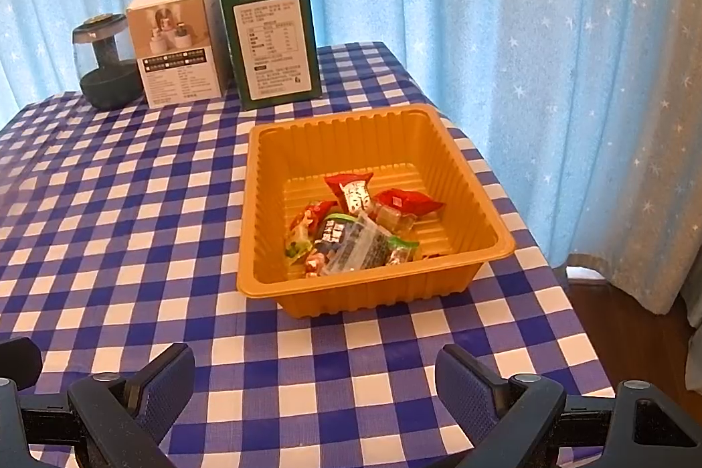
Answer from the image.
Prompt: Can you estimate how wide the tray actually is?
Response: ~21.8 cm

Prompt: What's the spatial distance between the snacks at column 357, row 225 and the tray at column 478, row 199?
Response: ~11.2 cm

